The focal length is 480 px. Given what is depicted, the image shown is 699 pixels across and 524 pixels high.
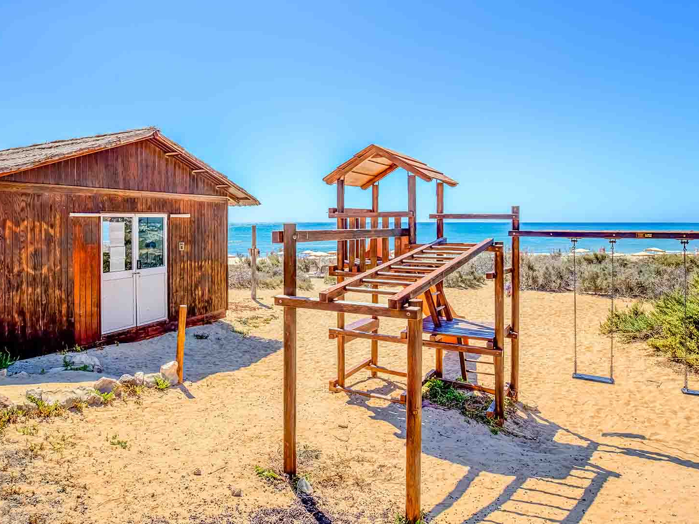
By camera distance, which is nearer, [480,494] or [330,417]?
[480,494]

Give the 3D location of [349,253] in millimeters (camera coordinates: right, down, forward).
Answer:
(0, -127, 6831)

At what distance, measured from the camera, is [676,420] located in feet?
21.3

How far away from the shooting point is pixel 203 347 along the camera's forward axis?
927cm

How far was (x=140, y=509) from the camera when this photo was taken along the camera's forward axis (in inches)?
144

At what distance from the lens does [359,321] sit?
7.25m

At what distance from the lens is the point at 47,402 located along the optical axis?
17.5 feet

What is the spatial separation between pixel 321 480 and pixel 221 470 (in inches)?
36.4

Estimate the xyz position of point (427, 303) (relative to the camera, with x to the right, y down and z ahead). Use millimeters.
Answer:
(1030, 557, 6464)

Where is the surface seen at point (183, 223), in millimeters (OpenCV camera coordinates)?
(-3528, -810, 10211)

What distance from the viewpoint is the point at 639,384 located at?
7.83 metres

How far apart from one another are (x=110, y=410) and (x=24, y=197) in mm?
4133

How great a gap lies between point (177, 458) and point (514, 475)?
329cm

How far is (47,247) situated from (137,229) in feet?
5.46

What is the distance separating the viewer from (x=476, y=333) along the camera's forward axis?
244 inches

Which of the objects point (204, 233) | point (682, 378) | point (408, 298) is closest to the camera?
point (408, 298)

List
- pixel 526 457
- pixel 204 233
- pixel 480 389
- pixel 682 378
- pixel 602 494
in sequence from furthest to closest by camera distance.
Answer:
pixel 204 233, pixel 682 378, pixel 480 389, pixel 526 457, pixel 602 494

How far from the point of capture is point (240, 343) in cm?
979

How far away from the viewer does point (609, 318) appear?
10993 mm

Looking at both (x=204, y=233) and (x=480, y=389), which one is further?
(x=204, y=233)

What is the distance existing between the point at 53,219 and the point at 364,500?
6931 mm

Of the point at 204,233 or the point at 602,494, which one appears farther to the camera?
the point at 204,233

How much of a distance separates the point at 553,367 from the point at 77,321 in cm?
842
